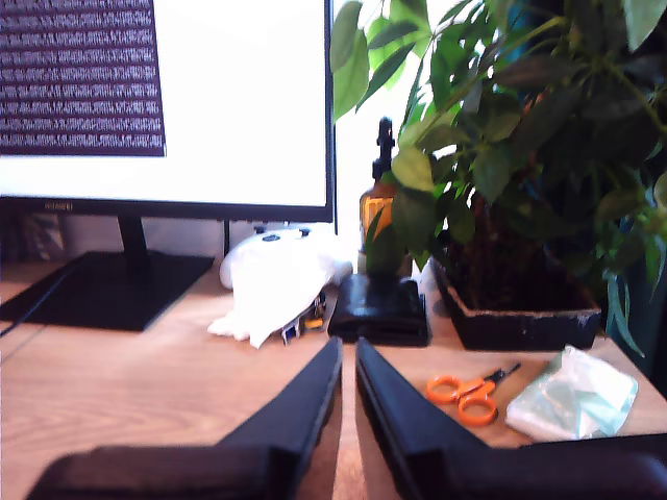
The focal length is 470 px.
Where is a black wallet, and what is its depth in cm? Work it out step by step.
Position in the image: (380, 309)
Endpoints: (336, 306), (424, 313)
Size in the image = √((424 - 336)² + (313 - 306)²) = 88 px
Real size ≈ 8.6 cm
Distance = focal length · real size / size in the image = 470 · 8.6 / 88 = 45.9 cm
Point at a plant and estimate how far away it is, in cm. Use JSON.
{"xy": [534, 132], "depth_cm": 34.8}
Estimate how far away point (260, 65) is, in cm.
40.9
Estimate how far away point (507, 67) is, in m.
0.36
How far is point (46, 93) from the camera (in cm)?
44.8
